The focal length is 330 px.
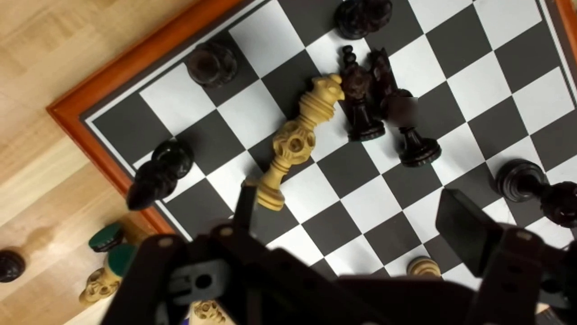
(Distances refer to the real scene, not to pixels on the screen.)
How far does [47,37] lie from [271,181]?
19.0 cm

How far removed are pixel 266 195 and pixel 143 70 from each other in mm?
124

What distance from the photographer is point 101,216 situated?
27.6 centimetres

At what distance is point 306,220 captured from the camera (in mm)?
276

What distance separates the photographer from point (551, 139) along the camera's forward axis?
27.3 centimetres

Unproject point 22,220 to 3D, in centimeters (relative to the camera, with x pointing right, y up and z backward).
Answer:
(-22.0, -4.8, -27.3)

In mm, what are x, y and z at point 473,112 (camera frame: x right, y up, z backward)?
(146, 40, -261)

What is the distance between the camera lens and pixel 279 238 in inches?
11.00

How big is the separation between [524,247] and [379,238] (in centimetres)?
18.5

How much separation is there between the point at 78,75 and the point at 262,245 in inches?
8.76

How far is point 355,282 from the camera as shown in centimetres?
9.3

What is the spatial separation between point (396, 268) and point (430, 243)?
0.037m

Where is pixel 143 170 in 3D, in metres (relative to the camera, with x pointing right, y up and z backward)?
(-0.087, -0.005, -0.197)

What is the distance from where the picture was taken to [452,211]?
0.146 meters

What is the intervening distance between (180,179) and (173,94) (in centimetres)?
6.5

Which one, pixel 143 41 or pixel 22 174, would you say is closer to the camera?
pixel 143 41

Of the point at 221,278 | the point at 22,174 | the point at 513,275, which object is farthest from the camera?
the point at 22,174

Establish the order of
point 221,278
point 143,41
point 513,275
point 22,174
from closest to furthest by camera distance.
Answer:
1. point 513,275
2. point 221,278
3. point 143,41
4. point 22,174

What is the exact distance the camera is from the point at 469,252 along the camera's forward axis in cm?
13.3

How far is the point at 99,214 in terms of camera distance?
27.5 centimetres

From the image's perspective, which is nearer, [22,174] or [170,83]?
[170,83]

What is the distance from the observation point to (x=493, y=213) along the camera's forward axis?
289 mm

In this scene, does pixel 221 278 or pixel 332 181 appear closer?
pixel 221 278
